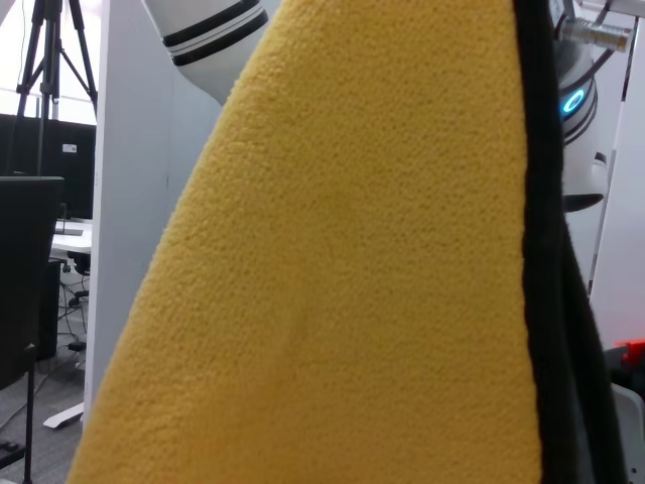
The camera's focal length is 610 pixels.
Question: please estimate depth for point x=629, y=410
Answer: 41.0 cm

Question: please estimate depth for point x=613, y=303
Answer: 59.6 cm

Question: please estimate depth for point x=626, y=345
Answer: 53.2 cm

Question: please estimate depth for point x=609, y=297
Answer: 59.7 cm

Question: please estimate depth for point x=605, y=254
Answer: 59.5 cm

